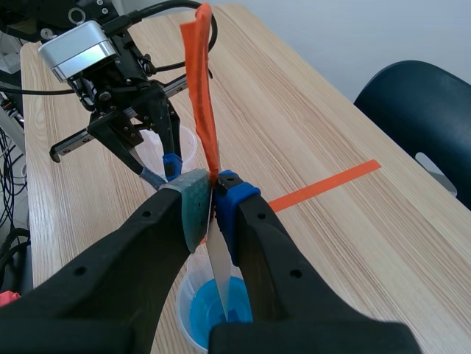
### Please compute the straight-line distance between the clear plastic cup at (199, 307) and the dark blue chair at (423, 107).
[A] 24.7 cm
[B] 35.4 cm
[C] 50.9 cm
[C]

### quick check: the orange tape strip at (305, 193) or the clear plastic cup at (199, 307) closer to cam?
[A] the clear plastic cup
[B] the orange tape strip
[A]

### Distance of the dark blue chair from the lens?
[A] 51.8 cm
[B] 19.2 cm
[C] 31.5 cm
[A]

